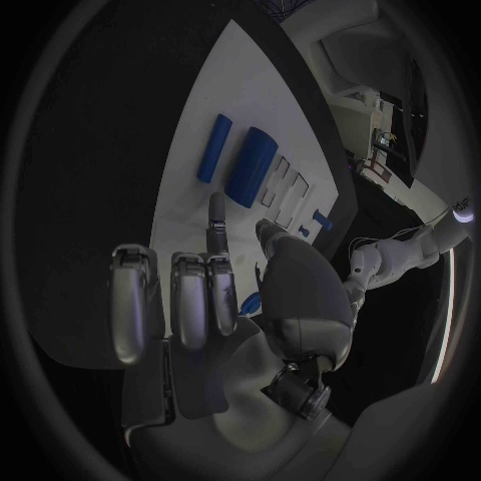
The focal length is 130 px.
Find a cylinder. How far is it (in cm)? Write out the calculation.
Location: (258, 150)
Edge pixels: (236, 161), (265, 174)
Apparent span = sqrt((265 - 236)**2 + (174 - 161)**2) = 32 px
Actual span ~ 2.9 cm
Depth = focal length * actual span / apparent span = 130 * 2.9 / 32 = 11.8 cm
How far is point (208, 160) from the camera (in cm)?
11.1
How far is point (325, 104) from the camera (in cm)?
15.1
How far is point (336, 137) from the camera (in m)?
0.20
